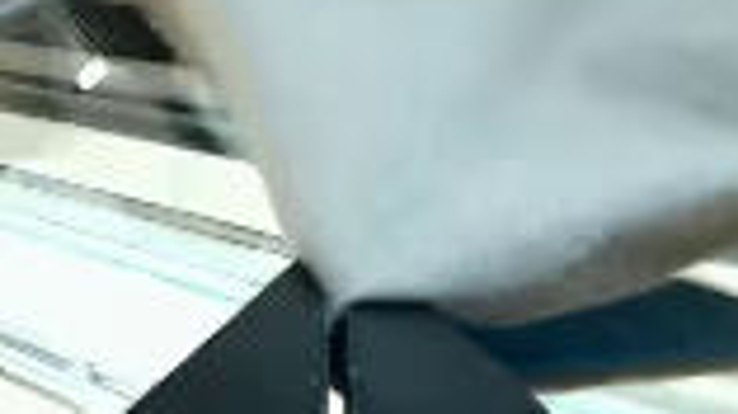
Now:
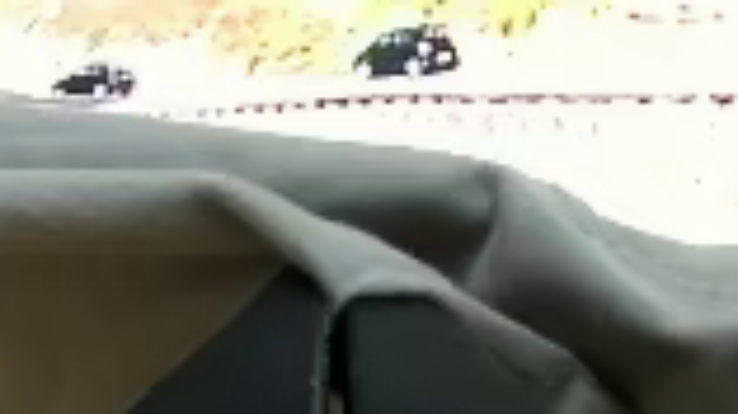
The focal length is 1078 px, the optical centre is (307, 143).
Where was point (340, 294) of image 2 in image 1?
moved
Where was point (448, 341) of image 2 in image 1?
on the gripper
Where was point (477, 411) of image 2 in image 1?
on the gripper
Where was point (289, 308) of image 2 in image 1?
on the gripper
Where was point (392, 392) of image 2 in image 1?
on the gripper
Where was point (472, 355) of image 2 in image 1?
on the gripper
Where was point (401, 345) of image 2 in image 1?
on the gripper
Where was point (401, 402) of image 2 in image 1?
on the gripper
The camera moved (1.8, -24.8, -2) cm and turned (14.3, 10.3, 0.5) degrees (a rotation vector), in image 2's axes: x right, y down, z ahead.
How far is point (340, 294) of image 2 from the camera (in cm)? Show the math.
In image 1: it moved, so can't triangulate
Depth ≈ 14.3 cm
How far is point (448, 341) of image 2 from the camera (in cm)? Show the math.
In image 1: it moves with the camera, so can't triangulate
Depth ≈ 12.9 cm
